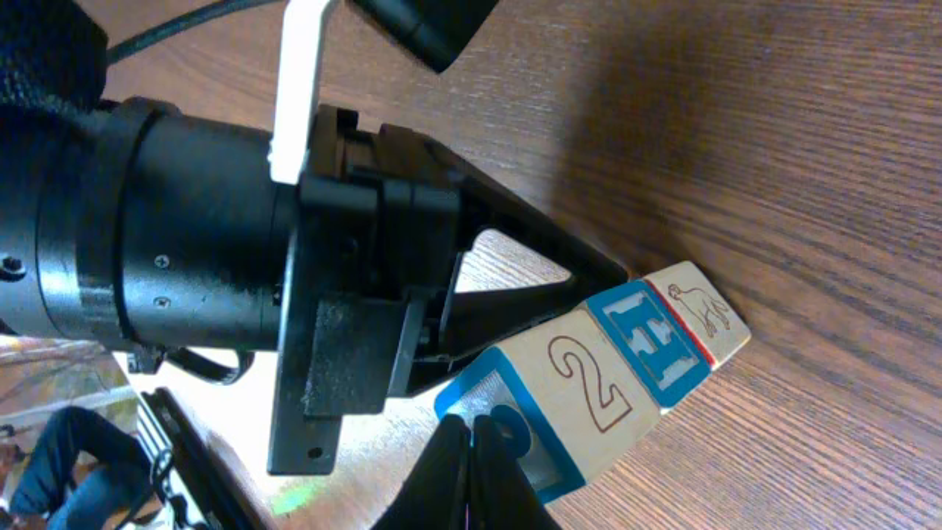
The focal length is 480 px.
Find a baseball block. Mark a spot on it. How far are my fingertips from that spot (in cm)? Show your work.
Where the fingertips would meet: pixel (465, 438), depth ≈ 9.5 cm
Baseball block: pixel (577, 383), depth ≈ 10.3 cm
Forward = object depth − fingertip depth = 10.3 − 9.5 = 0.8 cm
Right of the fingertips ≈ 2.4 cm
Down from the fingertips ≈ -0.9 cm
Total distance = √(forward² + right² + down²) = √(0.8² + 2.4² + (-0.9)²) = 2.7 cm
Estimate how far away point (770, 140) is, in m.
0.138
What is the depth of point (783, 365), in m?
0.140
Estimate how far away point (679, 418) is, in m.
0.161
